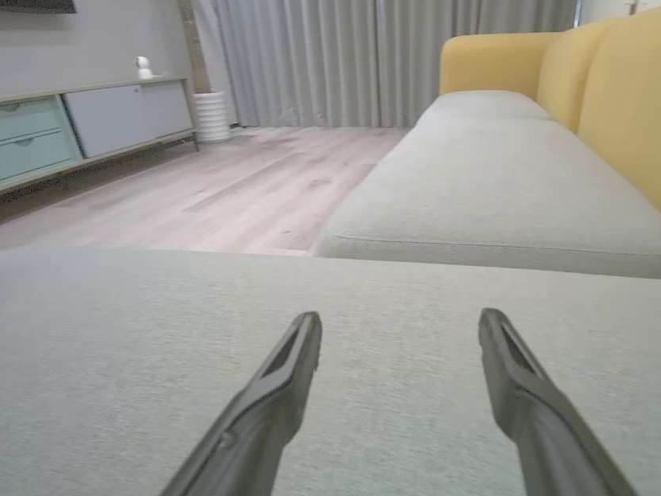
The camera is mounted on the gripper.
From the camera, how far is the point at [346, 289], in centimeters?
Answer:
36.0
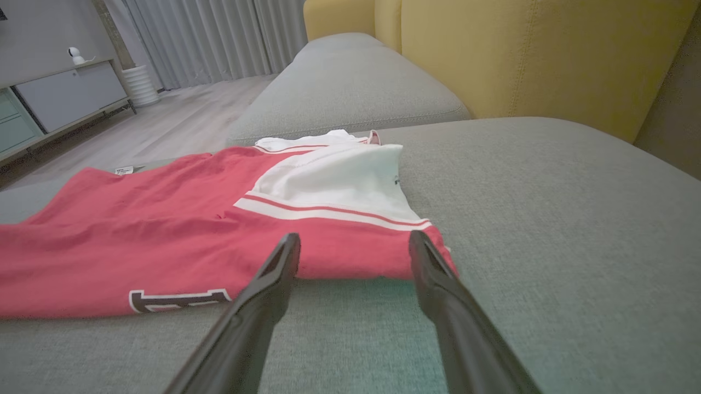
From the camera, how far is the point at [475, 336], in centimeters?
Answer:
6.6
